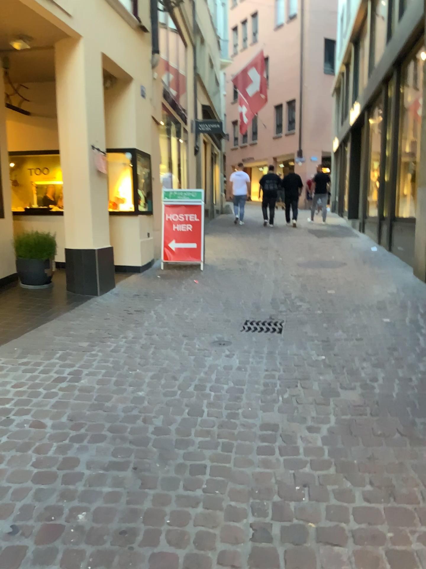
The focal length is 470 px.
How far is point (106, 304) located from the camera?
193 inches

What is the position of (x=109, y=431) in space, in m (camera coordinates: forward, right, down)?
(2.42, -0.53, 0.78)

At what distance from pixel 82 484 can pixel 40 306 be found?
3.04m

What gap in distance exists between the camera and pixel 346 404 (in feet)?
8.67

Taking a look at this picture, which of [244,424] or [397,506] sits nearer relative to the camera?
[397,506]

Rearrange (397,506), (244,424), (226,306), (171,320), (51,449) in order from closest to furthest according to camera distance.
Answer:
1. (397,506)
2. (51,449)
3. (244,424)
4. (171,320)
5. (226,306)

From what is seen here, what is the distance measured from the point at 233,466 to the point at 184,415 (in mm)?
536

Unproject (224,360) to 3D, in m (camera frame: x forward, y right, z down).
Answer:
(3.39, 0.09, 0.59)

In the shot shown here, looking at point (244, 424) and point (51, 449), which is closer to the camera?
point (51, 449)

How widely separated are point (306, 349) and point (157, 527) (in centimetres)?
206

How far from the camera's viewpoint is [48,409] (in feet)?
8.68

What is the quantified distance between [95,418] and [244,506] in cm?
103

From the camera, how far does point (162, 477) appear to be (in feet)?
6.70

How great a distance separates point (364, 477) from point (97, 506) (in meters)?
1.11

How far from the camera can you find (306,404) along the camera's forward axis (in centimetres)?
268

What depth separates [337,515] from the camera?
1789 millimetres

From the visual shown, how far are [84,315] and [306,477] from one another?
2972 mm

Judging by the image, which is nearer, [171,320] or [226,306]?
[171,320]

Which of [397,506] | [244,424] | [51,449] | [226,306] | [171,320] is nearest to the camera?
[397,506]

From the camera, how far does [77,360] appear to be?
3359mm

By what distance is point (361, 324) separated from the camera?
4.06 meters

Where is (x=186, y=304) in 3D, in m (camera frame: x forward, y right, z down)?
(4.91, -0.27, 0.27)

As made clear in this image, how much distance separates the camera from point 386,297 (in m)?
4.92
